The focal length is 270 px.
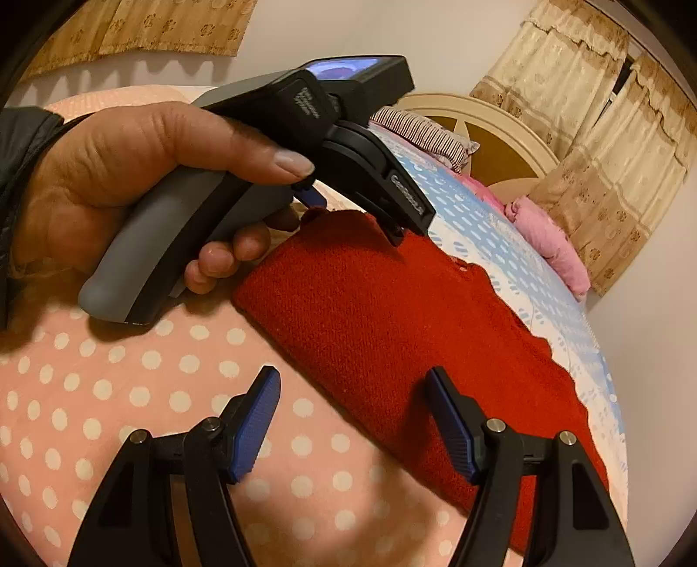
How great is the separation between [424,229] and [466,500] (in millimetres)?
151

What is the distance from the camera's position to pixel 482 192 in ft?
3.798

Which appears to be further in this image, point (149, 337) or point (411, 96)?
point (411, 96)

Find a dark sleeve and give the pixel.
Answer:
[21, 144]

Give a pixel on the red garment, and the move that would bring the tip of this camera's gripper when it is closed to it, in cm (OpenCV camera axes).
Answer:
(392,331), offset (2.0, -2.1, 0.4)

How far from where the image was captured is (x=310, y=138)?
0.297ft

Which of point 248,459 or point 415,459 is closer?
point 248,459

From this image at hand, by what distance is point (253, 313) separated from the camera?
12.5 centimetres

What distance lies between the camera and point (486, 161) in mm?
1320

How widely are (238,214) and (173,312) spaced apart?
0.185 ft

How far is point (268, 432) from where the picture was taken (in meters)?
0.095

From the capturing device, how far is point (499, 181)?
52.16 inches

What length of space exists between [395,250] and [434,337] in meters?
0.070

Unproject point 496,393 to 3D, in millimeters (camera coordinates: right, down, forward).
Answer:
(100, 63, 156)

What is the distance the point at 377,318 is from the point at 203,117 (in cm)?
11.9

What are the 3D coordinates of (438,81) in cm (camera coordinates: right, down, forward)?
(58.4, -145.7, 126.2)

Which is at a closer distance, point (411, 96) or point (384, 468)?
point (384, 468)

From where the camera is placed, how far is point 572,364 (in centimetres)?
33.1

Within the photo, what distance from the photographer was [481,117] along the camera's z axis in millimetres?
1212
